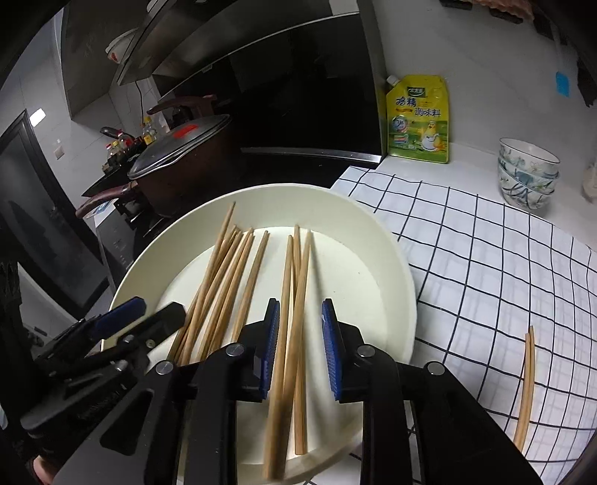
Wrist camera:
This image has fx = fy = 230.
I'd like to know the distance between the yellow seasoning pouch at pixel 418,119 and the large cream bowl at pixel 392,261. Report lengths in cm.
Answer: 35.3 cm
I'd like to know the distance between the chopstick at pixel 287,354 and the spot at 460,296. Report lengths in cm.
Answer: 18.0 cm
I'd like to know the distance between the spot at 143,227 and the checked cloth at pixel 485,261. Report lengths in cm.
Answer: 67.3 cm
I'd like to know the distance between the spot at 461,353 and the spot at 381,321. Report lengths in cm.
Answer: 8.8 cm
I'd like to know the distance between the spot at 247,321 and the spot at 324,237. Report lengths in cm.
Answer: 12.3 cm
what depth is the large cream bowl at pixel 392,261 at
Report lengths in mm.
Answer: 159 mm
